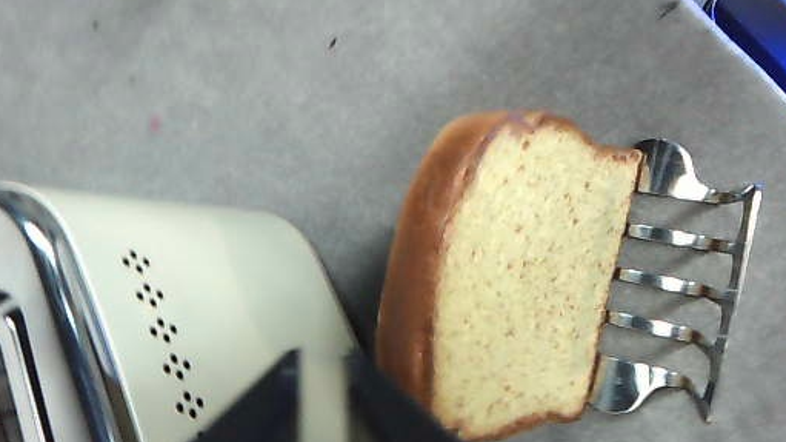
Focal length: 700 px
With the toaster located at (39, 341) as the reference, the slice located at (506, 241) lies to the right in the picture.
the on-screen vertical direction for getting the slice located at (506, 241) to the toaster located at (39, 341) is down
